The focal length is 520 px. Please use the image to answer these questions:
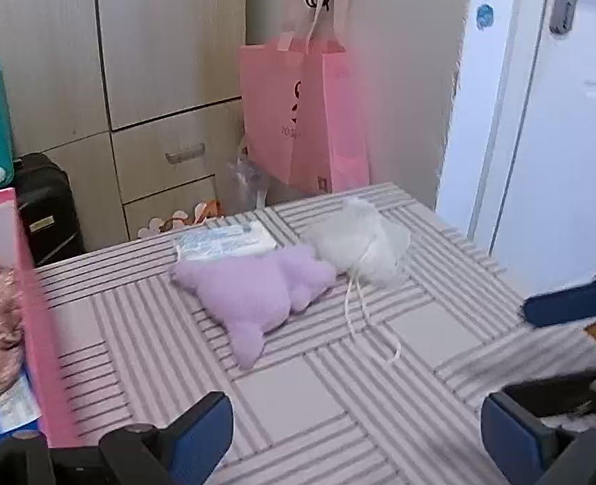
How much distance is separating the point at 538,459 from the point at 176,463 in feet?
0.27

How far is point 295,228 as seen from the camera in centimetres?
49.6

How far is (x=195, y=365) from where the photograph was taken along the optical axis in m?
0.35

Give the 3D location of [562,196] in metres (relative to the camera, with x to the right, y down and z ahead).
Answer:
(0.505, -0.095, 0.898)

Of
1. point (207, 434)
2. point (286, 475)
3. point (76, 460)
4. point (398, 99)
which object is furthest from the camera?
point (398, 99)

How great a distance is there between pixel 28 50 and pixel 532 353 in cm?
100.6

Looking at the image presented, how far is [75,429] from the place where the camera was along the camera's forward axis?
28.2 centimetres

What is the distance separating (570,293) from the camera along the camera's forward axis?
23.5cm

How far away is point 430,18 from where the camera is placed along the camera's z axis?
667mm

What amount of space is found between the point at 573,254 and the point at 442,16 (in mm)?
660

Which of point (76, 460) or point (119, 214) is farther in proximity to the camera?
point (119, 214)

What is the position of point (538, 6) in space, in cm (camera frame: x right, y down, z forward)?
(33.9, -35.3, 63.8)

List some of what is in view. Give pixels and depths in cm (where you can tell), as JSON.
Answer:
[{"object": "striped tabletop", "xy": [346, 407], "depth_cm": 32.2}, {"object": "pink box", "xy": [42, 338]}]

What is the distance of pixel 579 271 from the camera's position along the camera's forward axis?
1.08 meters

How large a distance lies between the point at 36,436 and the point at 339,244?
1.102 feet

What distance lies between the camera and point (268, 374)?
34.5cm

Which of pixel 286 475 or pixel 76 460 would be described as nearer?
pixel 76 460

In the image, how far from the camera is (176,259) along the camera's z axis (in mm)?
449
